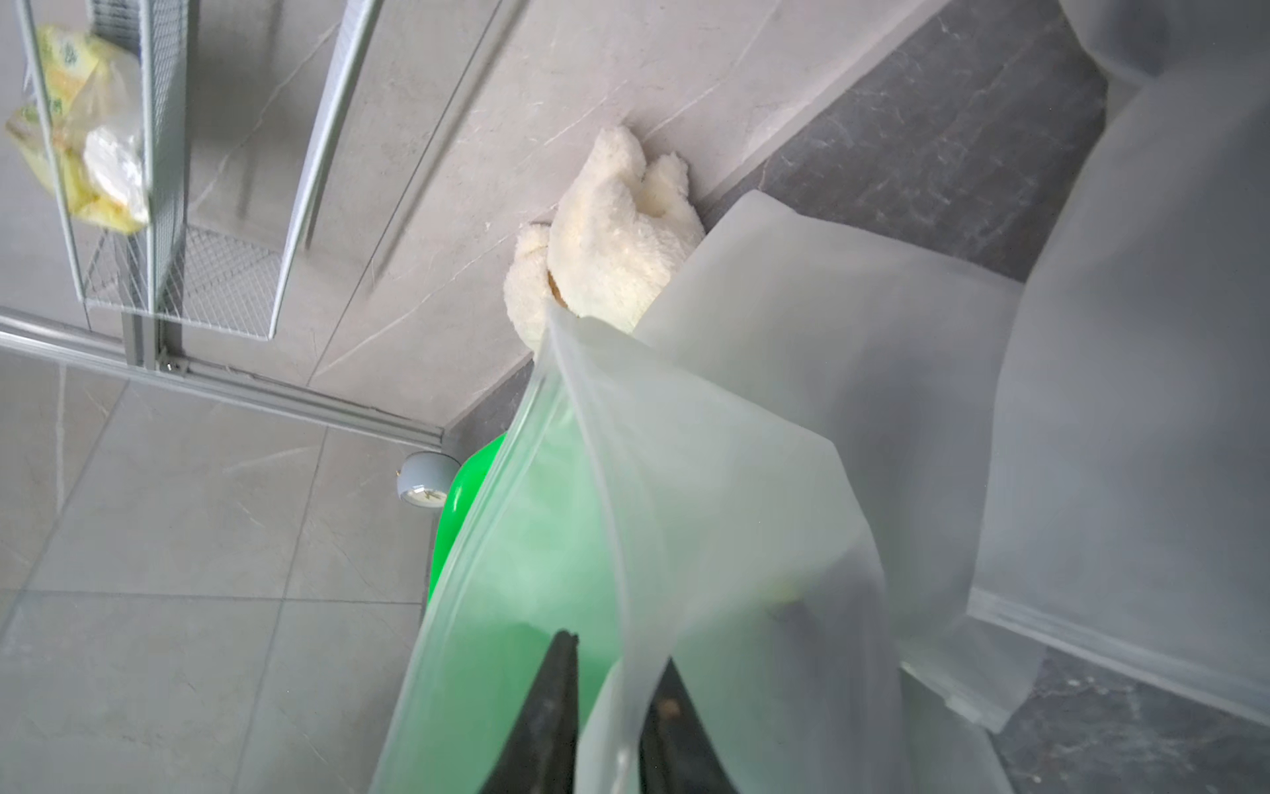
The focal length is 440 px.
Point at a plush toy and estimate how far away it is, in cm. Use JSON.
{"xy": [624, 233], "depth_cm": 32.4}
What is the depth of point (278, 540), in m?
0.671
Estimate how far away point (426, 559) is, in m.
0.794
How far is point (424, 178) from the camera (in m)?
0.419
